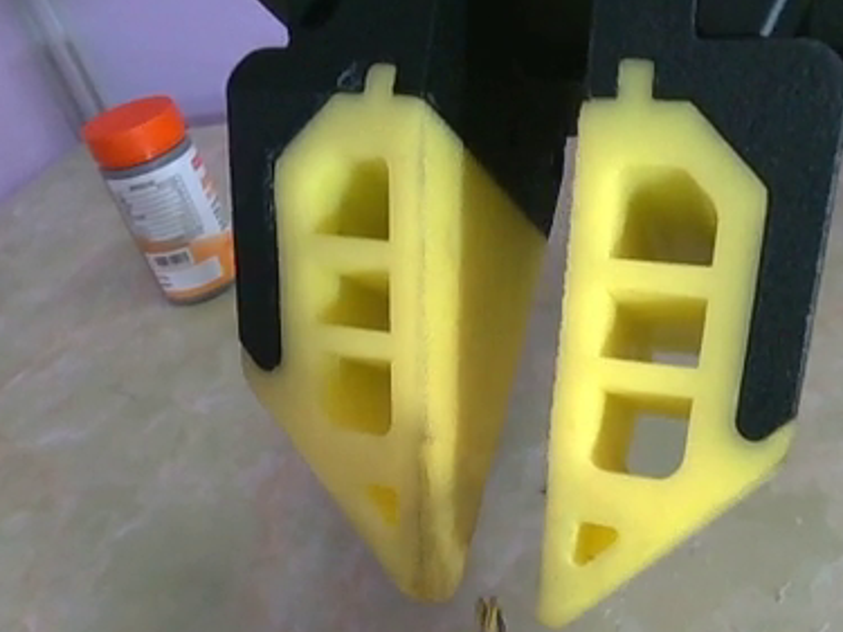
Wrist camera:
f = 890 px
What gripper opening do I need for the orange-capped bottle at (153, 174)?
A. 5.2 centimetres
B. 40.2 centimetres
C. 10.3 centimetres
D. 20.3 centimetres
A. 5.2 centimetres
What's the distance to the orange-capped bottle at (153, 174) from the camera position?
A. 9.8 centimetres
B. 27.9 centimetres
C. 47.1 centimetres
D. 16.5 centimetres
C. 47.1 centimetres
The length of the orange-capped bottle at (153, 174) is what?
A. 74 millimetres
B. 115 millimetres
B. 115 millimetres
